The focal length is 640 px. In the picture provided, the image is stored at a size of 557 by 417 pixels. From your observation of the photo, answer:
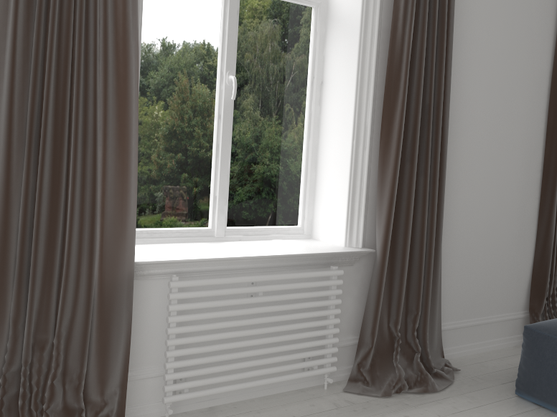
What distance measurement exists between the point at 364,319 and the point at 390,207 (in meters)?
0.58

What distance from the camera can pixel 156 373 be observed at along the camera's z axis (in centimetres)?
268

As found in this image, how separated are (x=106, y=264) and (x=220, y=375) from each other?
820mm

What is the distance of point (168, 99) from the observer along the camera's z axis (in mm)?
2960

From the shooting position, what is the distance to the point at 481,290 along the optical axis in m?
3.80

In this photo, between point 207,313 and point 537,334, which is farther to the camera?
point 537,334

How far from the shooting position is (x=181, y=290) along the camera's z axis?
2.71m

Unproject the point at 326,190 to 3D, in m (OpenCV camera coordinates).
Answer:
(0.25, -0.10, 3.34)

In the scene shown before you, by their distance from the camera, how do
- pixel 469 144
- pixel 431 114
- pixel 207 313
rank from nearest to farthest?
pixel 207 313 → pixel 431 114 → pixel 469 144

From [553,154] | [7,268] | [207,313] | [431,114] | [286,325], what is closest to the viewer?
[7,268]

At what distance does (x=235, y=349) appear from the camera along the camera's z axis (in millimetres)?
2894

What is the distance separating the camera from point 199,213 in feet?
10.2

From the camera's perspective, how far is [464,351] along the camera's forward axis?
3.74 metres

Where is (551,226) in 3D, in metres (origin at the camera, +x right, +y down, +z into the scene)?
(1.73, 0.12, 3.98)

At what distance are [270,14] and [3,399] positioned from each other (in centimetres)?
210

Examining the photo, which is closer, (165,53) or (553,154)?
(165,53)

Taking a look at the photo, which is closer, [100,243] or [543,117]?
[100,243]

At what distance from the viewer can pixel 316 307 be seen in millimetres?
3119

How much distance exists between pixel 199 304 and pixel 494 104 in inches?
84.7

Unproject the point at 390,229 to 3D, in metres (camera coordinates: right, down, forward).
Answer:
(0.55, 0.10, 3.10)

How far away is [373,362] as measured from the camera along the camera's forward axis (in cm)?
319

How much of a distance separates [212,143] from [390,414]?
151 centimetres

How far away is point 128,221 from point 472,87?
215 centimetres
